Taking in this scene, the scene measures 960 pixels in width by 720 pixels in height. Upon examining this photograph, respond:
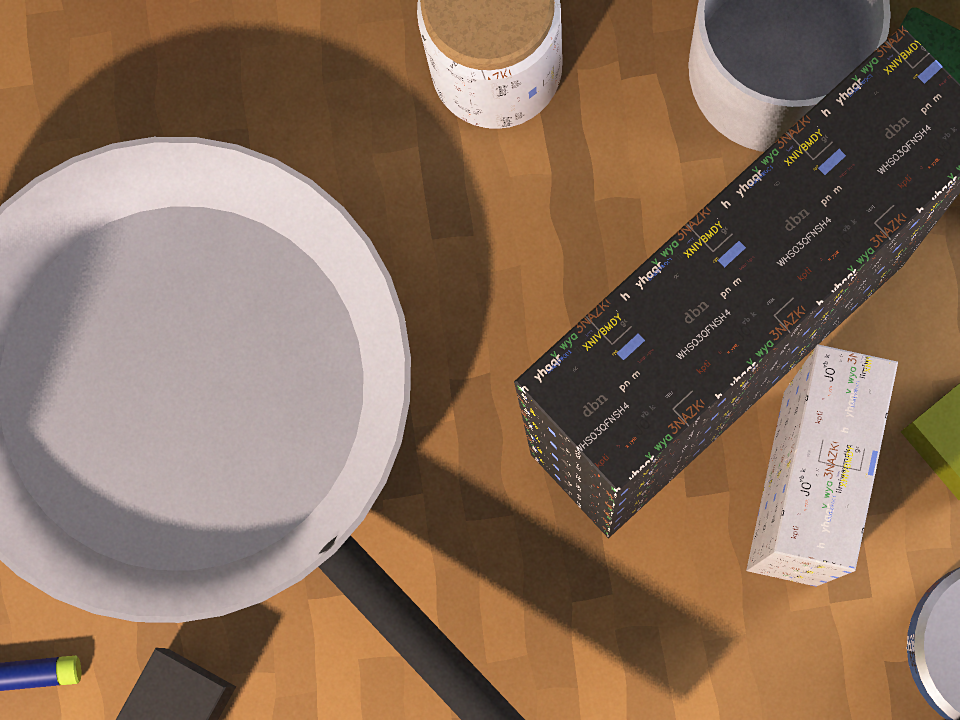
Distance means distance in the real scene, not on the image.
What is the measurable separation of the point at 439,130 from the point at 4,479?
28.2 cm

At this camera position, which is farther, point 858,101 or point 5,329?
point 5,329

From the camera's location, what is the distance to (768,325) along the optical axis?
88.7 cm

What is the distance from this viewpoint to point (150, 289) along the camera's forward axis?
3.924ft

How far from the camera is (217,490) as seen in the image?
1181 millimetres

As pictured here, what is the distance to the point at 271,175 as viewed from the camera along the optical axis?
116.7cm

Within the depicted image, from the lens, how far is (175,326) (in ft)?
3.91

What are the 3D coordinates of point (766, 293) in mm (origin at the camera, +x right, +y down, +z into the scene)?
(108, -25, 889)

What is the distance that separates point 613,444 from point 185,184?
1.256 feet

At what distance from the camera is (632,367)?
0.89 m

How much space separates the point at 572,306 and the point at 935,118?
32.7 cm

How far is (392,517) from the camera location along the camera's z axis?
46.42 inches

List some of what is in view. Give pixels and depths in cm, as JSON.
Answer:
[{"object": "box", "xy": [822, 467], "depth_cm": 100.3}]

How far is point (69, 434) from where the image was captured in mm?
1188

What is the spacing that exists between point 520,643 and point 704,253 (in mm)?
337

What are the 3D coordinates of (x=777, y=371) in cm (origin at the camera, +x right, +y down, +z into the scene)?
(13.6, 0.5, 107.8)

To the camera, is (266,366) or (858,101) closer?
(858,101)

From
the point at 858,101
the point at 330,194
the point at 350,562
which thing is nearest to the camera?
the point at 858,101
